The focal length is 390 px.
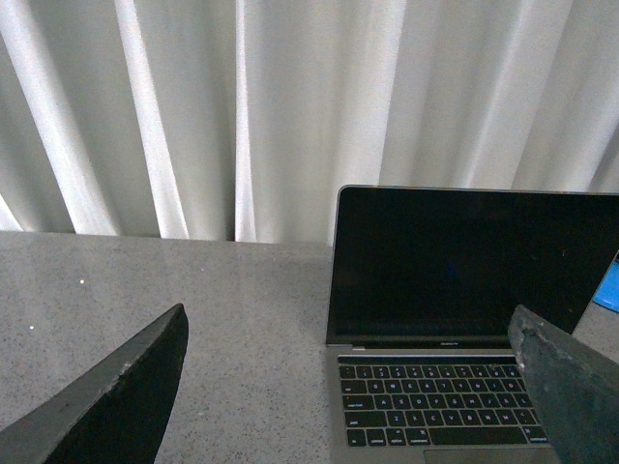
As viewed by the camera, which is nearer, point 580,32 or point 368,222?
point 368,222

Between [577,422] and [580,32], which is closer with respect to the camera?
[577,422]

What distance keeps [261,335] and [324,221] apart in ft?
0.872

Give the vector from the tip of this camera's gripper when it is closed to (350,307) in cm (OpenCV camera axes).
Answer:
(3.7, 5.5, 31.9)

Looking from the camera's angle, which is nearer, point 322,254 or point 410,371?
point 410,371

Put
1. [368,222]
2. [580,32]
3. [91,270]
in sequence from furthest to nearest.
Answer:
[91,270] → [580,32] → [368,222]

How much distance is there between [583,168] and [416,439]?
463 millimetres

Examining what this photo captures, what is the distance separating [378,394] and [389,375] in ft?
0.098

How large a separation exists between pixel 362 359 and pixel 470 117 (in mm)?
371

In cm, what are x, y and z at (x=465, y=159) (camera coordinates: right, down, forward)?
(23.7, -11.9, 57.9)

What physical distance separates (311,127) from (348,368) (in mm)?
348

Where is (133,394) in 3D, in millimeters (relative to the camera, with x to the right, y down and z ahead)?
(-33, 30, 73)

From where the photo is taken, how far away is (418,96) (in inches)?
20.25

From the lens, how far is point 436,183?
0.620 m

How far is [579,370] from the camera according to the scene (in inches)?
2.98

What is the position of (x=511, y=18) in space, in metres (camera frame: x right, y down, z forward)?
(0.245, -0.265, 0.462)

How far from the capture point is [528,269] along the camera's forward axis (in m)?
0.404

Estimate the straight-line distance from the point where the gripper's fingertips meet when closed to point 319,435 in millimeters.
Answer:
311

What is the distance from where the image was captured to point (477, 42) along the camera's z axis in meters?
0.493

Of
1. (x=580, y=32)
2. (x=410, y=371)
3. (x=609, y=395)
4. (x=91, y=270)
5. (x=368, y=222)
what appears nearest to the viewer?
(x=609, y=395)

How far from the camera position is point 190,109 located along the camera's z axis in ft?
1.739

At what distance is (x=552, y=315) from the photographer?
17.32 inches

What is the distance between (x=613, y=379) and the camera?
0.072 m

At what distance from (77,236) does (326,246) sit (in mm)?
418

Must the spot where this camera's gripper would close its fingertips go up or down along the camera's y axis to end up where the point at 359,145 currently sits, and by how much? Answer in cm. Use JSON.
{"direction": "up", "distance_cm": 15.5}

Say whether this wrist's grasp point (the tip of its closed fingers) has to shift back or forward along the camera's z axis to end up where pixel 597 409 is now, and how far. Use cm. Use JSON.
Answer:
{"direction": "back", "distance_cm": 2.9}

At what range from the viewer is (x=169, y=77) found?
0.497m
